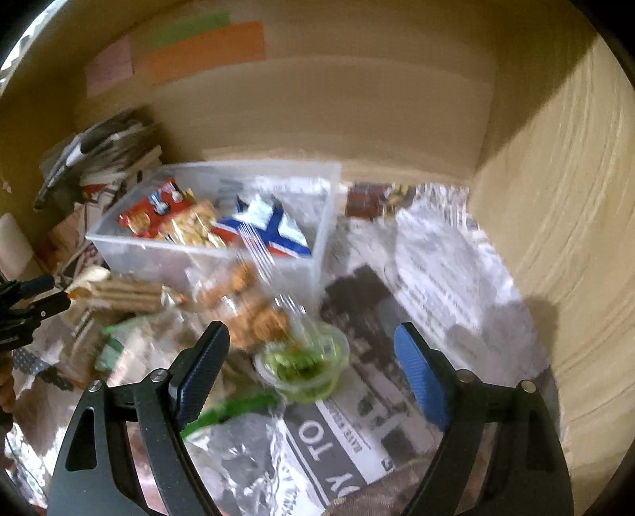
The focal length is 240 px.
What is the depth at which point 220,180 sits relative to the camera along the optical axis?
0.355 metres

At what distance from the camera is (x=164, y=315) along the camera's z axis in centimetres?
12.6

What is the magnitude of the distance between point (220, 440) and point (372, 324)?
0.149 metres

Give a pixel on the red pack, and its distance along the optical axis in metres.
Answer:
[152,214], 0.226 metres

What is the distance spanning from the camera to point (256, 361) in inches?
5.45

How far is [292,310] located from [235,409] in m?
0.081

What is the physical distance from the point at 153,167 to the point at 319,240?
1.107ft

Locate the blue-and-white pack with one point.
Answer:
(270,230)

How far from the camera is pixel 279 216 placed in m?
0.207

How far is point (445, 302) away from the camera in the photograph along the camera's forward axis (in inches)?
8.07

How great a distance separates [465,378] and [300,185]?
33.4cm

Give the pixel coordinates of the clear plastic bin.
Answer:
(277, 273)

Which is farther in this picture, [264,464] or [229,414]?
[229,414]

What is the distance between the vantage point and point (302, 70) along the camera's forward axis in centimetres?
24.1

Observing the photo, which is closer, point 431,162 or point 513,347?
point 513,347

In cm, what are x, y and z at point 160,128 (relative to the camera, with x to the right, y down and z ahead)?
(-25.2, -22.5, 30.7)

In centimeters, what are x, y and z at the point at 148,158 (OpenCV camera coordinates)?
(-25.4, -16.2, 29.4)

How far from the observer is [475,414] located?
0.049m

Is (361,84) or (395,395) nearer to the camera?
(395,395)

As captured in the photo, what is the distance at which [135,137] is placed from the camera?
259 millimetres

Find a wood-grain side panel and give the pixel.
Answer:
(556, 237)
